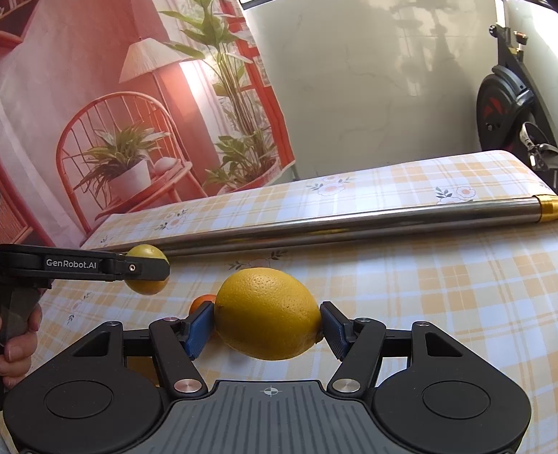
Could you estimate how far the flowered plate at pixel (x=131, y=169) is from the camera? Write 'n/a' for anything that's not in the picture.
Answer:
n/a
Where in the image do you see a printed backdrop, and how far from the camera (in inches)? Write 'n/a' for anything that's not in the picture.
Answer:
(x=118, y=100), 25.0 inches
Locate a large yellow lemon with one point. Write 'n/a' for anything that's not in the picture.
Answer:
(x=268, y=313)
